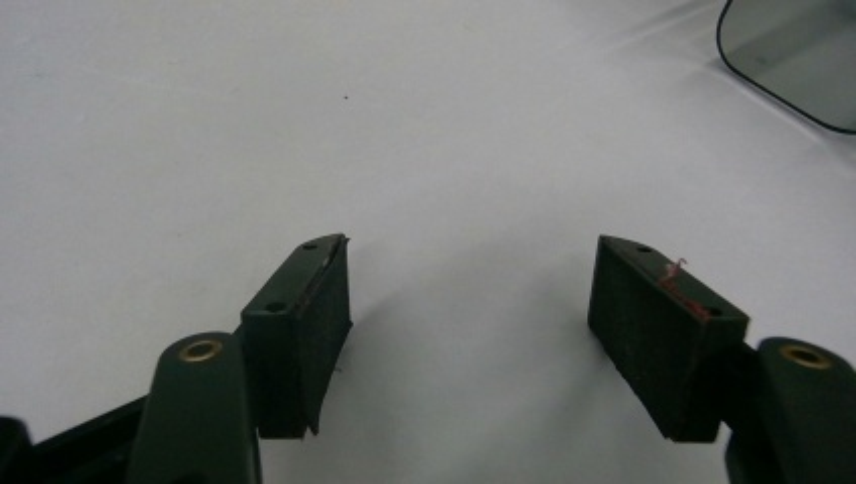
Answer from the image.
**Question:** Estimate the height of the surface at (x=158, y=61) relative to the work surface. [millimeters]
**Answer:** about 0 millimeters

